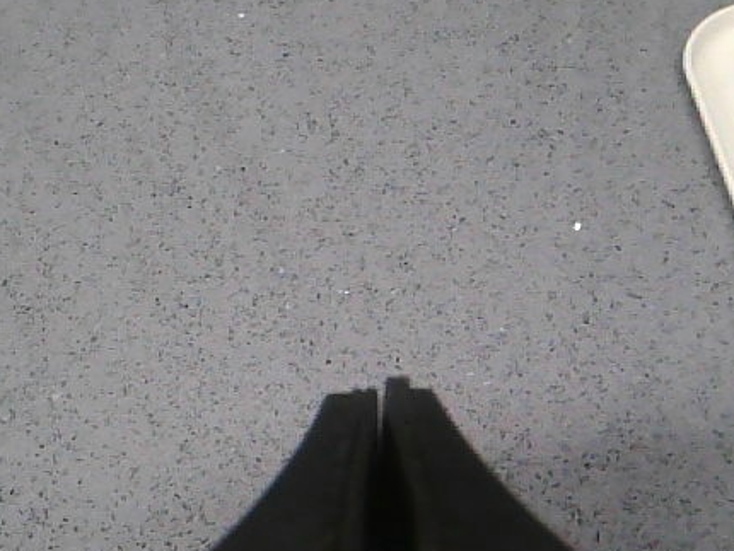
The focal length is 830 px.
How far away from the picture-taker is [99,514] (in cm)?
37.4

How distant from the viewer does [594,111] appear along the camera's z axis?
41.7cm

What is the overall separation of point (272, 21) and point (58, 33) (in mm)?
141

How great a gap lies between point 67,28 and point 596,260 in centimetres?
35.8

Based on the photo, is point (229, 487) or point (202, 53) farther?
point (202, 53)

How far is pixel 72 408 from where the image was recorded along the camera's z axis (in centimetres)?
40.1

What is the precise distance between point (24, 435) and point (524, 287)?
0.243m

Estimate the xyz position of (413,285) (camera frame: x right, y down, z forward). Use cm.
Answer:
(2.2, 0.5, 39.4)

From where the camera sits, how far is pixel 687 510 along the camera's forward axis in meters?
0.325

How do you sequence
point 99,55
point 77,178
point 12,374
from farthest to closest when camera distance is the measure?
point 99,55 → point 77,178 → point 12,374

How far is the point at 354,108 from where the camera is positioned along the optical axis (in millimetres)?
450

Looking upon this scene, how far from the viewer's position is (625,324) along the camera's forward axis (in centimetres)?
36.4

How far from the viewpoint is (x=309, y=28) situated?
1.588 ft

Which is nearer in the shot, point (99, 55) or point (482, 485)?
point (482, 485)

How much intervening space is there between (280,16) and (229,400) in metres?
0.237

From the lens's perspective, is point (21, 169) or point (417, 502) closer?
point (417, 502)

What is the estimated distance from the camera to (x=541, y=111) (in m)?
0.424

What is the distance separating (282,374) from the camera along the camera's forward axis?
0.387 meters

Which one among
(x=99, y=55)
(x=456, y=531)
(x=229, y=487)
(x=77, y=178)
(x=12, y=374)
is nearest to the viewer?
(x=456, y=531)

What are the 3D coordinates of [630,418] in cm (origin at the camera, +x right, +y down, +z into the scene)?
(10.8, 5.9, 34.5)

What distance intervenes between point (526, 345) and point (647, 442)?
6.4cm

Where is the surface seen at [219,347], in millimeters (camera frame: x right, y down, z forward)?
(-70, 34, 400)
